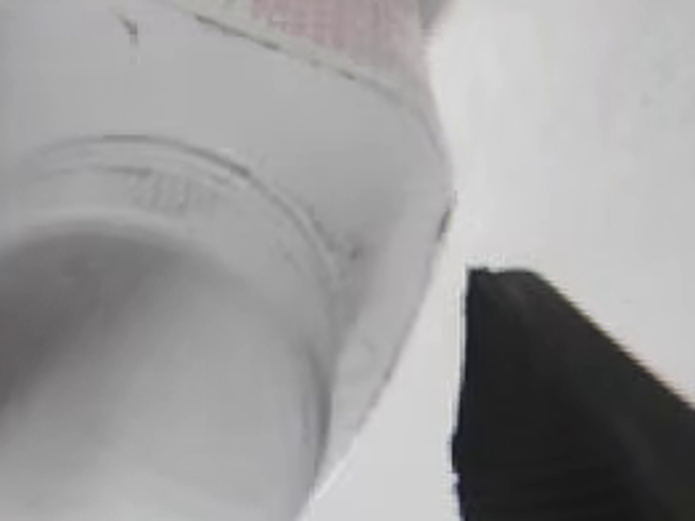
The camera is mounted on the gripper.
Comparing the spot at column 685, row 281 and the spot at column 109, row 517, the more distant object is the spot at column 685, row 281.
The camera sees the spot at column 136, row 104 at a depth of 0.124 meters.
Depth comparison of the spot at column 580, row 482 and the spot at column 601, row 255: the farther is the spot at column 601, row 255.
The segment joining the spot at column 580, row 482 and the spot at column 136, row 104 has a length of 0.055 meters.
By my estimate, the spot at column 199, row 450 is 0.115 meters from the camera.
The image puts the spot at column 173, row 345 at a depth of 0.111 meters.
The segment joining the spot at column 199, row 450 and the spot at column 685, row 281 has a length of 0.148 meters.
